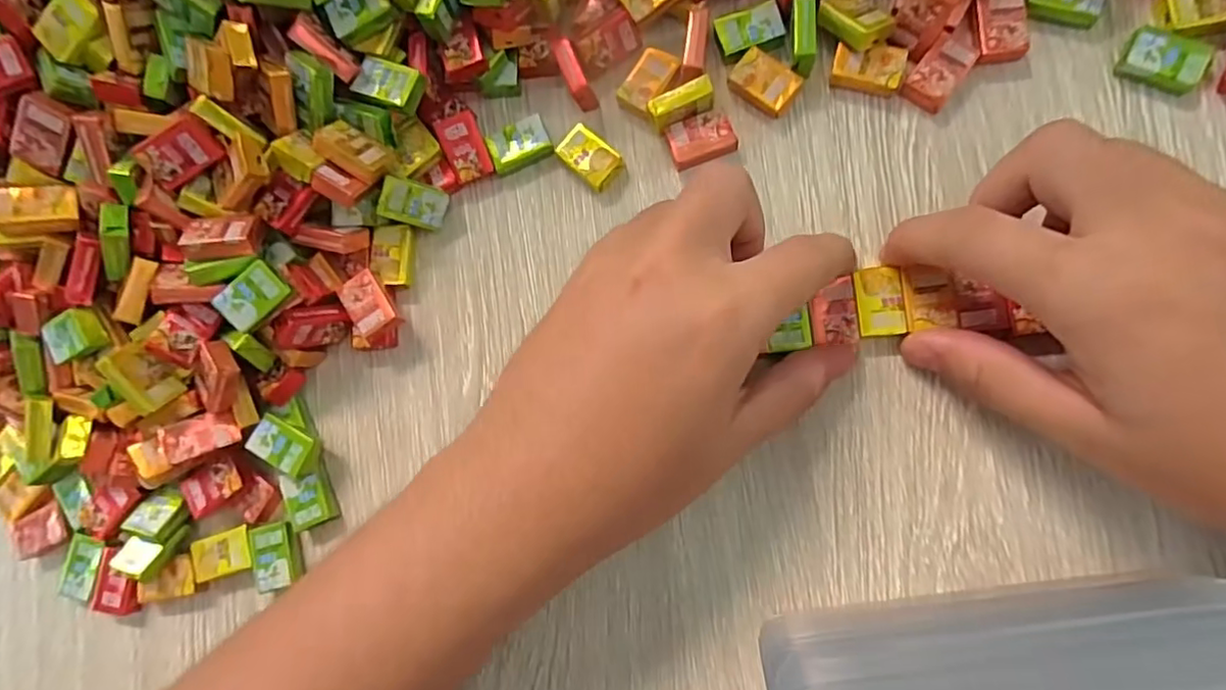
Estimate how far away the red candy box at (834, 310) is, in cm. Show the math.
Endpoints: (840, 277), (840, 344)
Actual size ≈ 2.4 cm
Apparent size = 344 - 277 = 67 px
Focal length ≈ 610 px
Depth = focal length · actual size / apparent size = 610 · 2.4 / 67 = 21.9 cm
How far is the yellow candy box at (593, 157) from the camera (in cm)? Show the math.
Endpoints: (565, 135), (614, 179)
Actual size ≈ 2.7 cm
Apparent size = √((614 - 565)² + (179 - 135)²) = 66 px
Depth = focal length · actual size / apparent size = 610 · 2.7 / 66 = 25.0 cm
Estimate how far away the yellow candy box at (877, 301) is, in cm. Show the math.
Endpoints: (876, 266), (884, 336)
Actual size ≈ 2.6 cm
Apparent size = √((884 - 876)² + (336 - 266)²) = 70 px
Depth = focal length · actual size / apparent size = 610 · 2.6 / 70 = 22.7 cm
